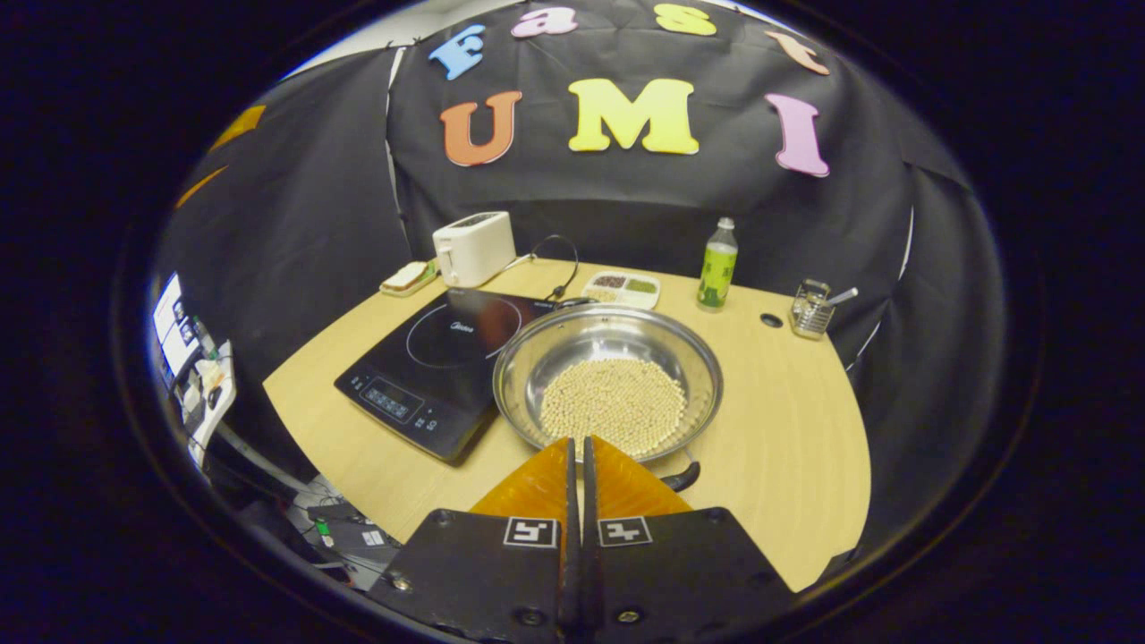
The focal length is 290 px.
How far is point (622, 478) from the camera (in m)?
0.104
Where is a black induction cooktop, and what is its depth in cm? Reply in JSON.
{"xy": [419, 381], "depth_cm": 34.0}
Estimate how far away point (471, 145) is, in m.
0.701
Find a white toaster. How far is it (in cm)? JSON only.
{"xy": [475, 249], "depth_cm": 62.5}
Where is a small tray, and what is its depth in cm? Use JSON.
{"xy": [630, 289], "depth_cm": 62.3}
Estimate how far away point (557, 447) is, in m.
0.134
